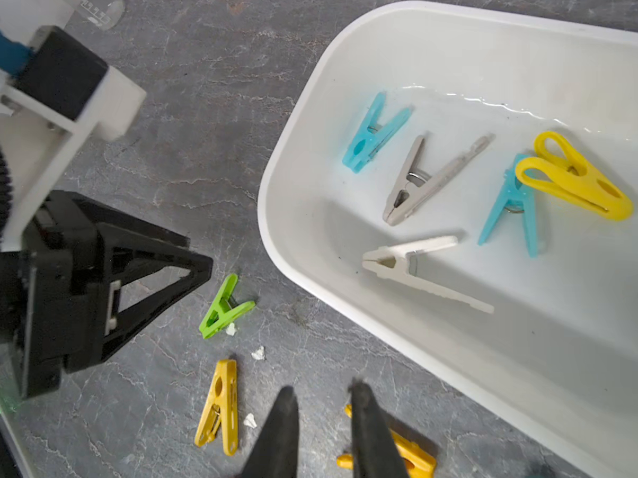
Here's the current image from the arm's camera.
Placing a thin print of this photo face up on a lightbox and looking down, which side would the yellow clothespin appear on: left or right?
Right.
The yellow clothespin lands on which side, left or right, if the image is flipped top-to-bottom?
Right.
